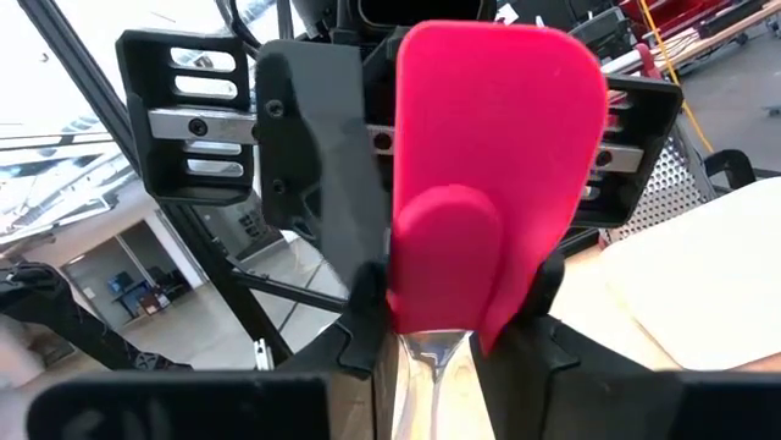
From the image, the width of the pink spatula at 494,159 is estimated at 3.2 cm.
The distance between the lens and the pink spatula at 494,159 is 6.5 cm.
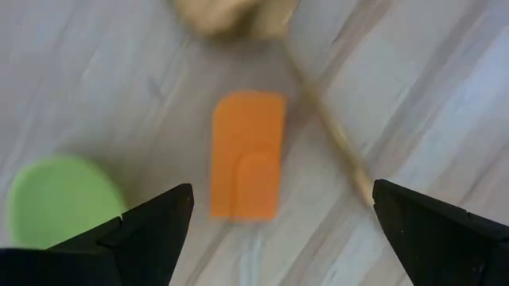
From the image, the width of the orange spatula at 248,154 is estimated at 3.2 cm.
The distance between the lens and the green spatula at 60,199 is 10.3 cm.
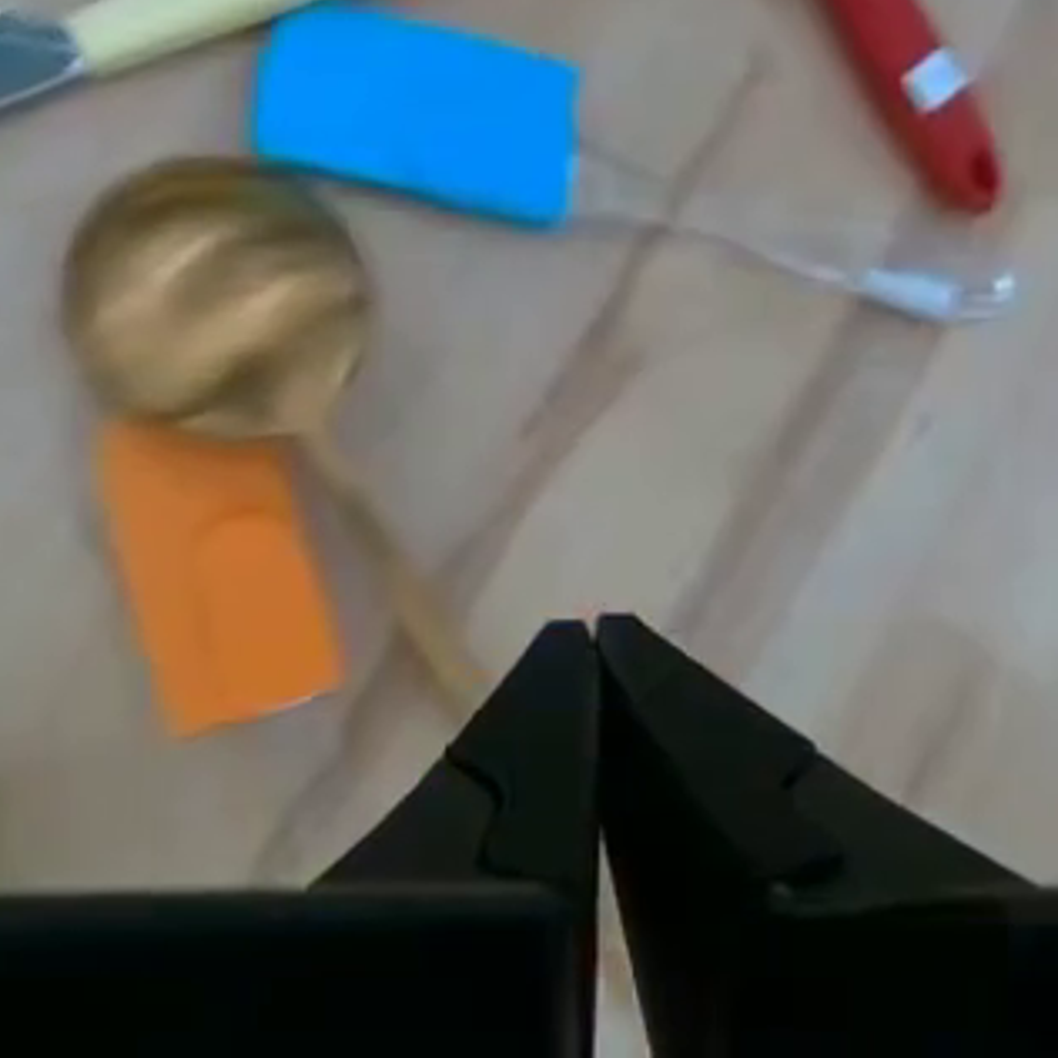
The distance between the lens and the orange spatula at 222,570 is 18.8 cm.
